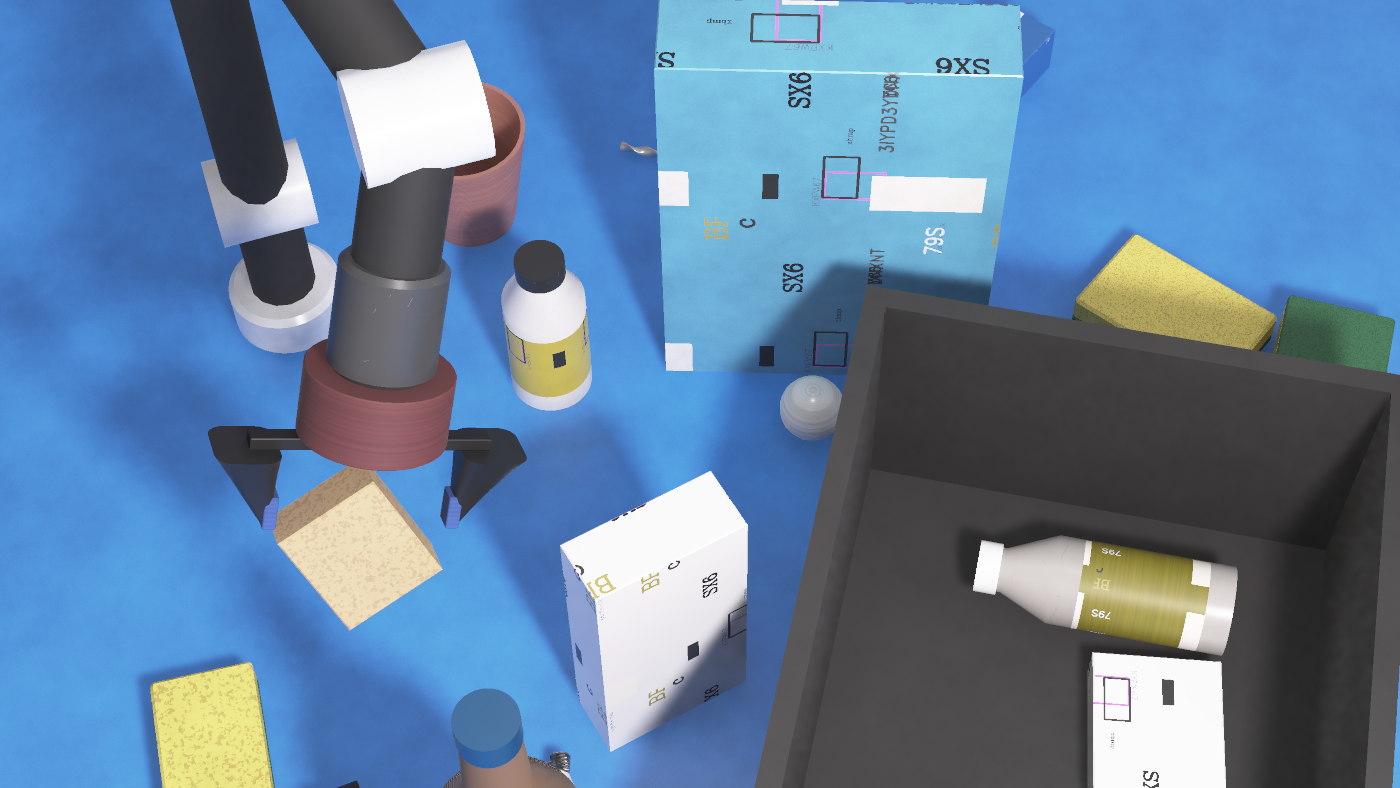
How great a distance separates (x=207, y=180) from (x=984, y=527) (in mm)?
504

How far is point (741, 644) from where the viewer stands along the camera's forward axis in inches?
51.53

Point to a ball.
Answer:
[810, 407]

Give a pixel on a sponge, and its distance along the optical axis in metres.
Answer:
(1171, 300), 1.469 metres

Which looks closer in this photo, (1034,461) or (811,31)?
(811,31)

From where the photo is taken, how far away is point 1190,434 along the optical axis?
4.344 ft

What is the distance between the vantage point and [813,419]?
4.635 ft

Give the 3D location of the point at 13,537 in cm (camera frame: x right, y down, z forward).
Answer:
(-41.4, 8.6, 140.9)

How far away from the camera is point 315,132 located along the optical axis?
158.5cm

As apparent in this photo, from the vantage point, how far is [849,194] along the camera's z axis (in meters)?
1.319

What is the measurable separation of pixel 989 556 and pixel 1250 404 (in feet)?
0.564

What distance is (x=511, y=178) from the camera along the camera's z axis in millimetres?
1484

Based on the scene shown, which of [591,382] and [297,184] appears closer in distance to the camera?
[297,184]

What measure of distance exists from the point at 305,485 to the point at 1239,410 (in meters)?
0.557

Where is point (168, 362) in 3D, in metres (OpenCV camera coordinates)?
(-0.336, -0.020, 1.480)

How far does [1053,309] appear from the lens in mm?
1496

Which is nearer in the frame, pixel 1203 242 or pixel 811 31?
pixel 811 31

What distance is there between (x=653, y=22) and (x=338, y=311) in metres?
0.638

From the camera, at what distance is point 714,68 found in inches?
48.73
